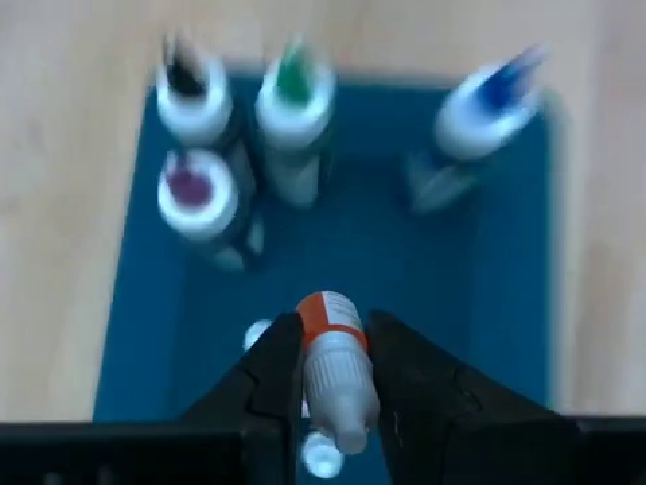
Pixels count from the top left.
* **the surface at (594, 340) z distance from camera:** 25 centimetres
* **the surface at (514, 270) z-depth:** 23 centimetres
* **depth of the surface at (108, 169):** 26 centimetres
